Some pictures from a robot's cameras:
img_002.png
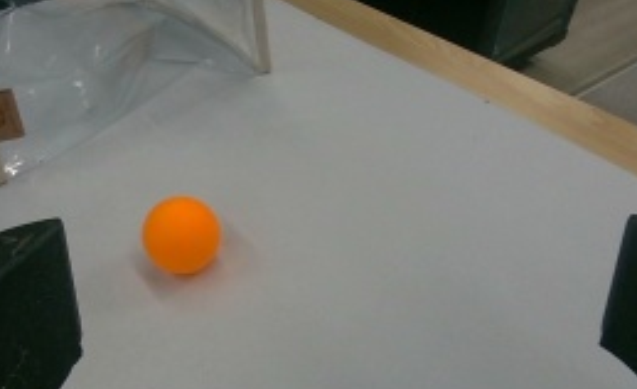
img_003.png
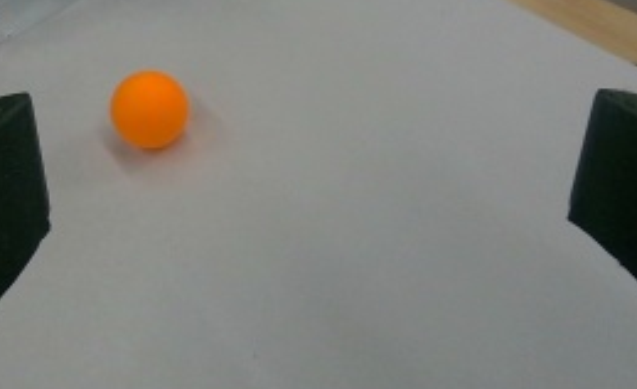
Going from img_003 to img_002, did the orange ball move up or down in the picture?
down
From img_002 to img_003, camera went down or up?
down
